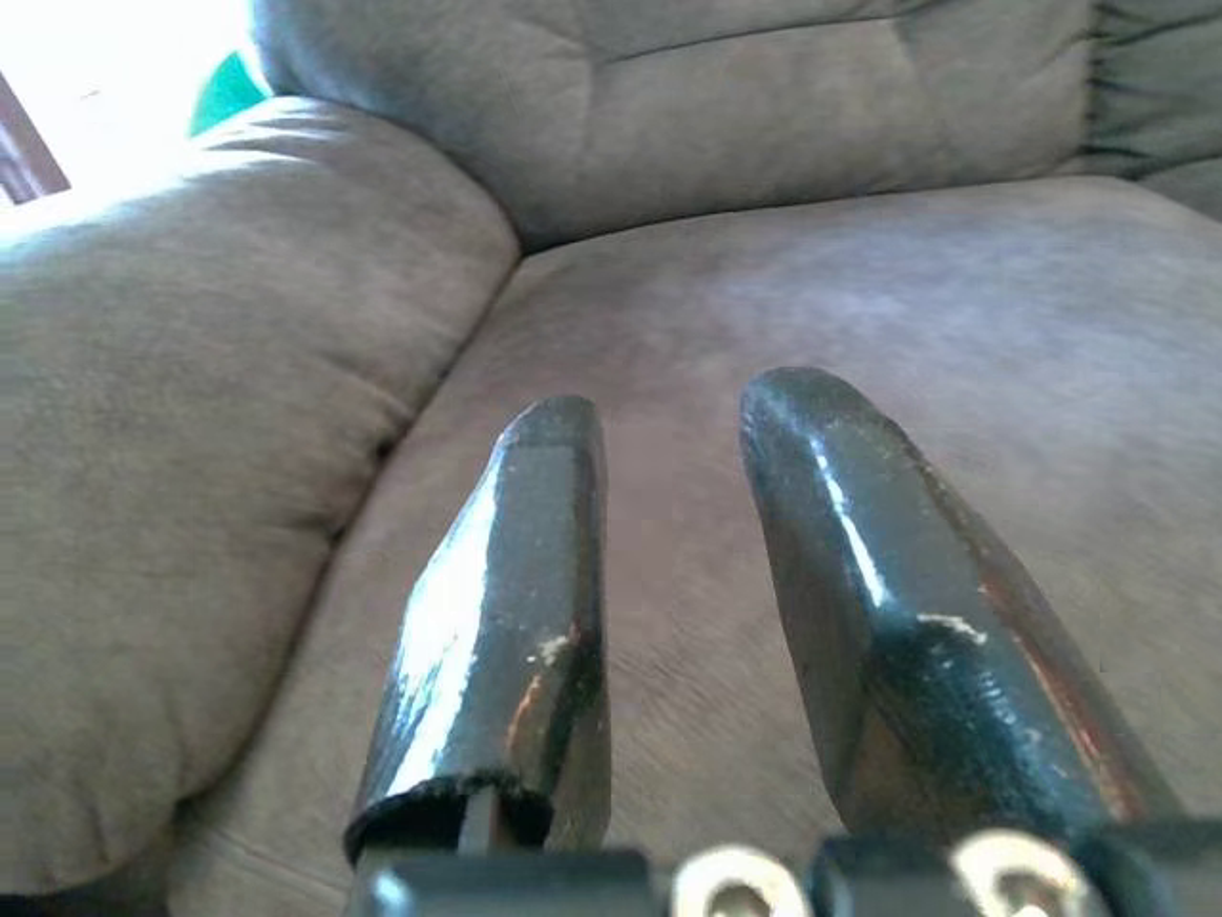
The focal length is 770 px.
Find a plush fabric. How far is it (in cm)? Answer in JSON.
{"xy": [604, 115], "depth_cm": 57.8}
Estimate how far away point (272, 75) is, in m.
0.641
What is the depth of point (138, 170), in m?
0.471
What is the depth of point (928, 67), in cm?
55.3
